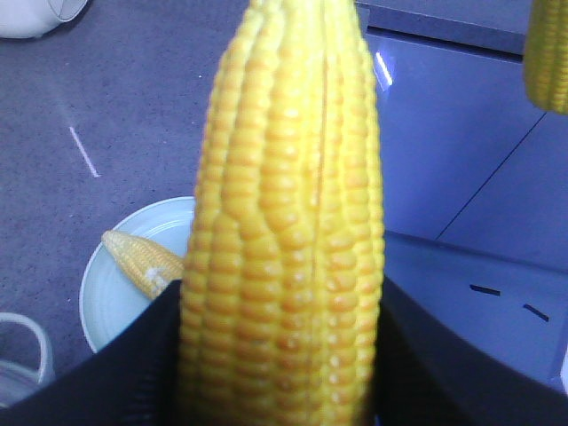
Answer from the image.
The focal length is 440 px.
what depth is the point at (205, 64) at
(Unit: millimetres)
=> That's 650 mm.
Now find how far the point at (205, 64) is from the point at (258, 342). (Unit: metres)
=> That's roughly 0.615 m.
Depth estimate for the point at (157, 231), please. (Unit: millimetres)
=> Maybe 472 mm.
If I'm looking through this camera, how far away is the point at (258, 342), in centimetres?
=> About 8.5 cm from the camera.
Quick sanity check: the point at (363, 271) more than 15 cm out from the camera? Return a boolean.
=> false
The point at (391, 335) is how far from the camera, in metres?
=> Its depth is about 0.090 m.
